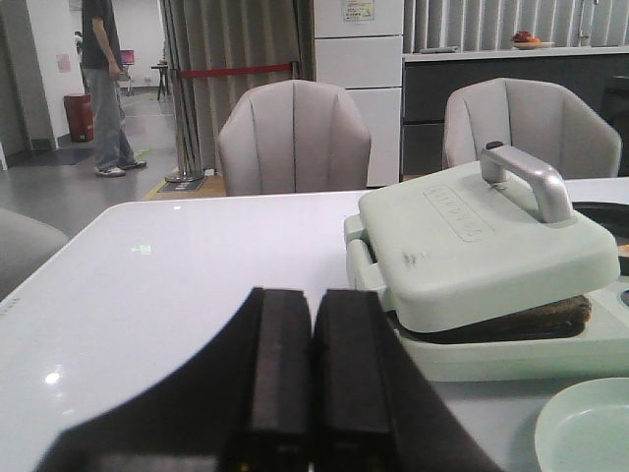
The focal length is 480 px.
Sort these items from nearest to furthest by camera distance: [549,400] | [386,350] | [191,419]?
[191,419]
[386,350]
[549,400]

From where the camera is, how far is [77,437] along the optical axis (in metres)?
0.062

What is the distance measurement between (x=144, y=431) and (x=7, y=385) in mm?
455

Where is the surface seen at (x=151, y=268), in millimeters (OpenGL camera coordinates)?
(-221, -74, -652)

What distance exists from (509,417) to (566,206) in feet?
0.548

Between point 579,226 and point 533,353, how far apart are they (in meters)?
0.101

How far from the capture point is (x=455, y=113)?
4.439ft

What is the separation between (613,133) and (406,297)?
4.035ft

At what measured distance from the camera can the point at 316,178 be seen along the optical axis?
165.7 cm

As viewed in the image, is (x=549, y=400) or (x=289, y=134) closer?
(x=549, y=400)

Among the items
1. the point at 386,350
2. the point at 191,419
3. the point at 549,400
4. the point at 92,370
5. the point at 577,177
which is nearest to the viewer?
the point at 191,419

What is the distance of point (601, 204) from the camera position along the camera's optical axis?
58.4 cm

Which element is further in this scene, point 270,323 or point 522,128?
point 522,128

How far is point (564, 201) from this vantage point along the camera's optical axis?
1.232 ft

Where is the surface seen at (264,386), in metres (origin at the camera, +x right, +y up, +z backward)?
(-0.008, -0.029, -0.081)

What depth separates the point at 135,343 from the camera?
1.585ft

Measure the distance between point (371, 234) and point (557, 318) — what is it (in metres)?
0.176

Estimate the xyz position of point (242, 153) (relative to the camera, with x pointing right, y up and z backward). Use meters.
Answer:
(-0.239, 0.197, -1.577)

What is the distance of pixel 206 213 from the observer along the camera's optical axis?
0.868 metres

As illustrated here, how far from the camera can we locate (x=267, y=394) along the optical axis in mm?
79

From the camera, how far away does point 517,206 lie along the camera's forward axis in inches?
16.53

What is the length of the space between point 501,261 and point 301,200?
59.3cm

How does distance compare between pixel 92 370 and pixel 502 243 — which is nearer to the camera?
pixel 502 243
